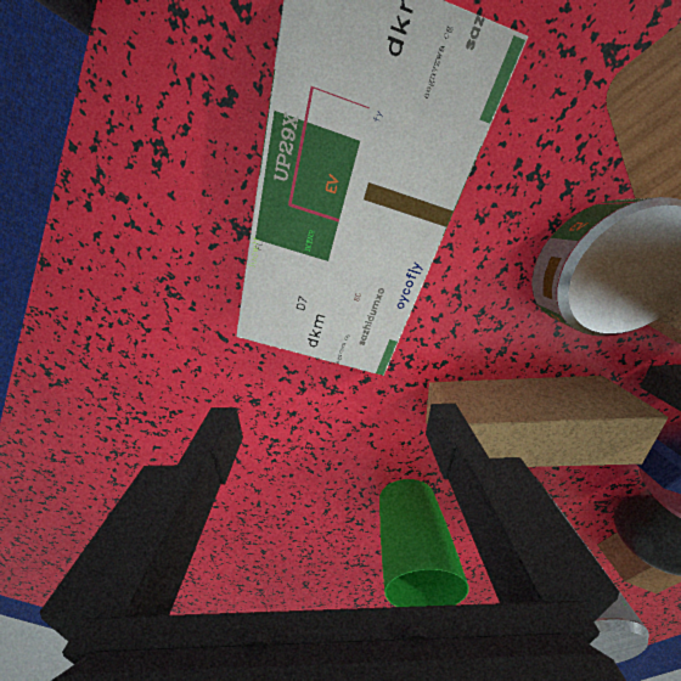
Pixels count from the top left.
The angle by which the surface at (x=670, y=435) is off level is 90°.
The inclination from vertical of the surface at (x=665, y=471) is 0°.
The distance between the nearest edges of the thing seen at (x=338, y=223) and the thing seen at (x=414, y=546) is 14.9 centimetres.
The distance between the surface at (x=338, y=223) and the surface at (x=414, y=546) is 26.6 centimetres.
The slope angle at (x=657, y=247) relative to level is 0°.
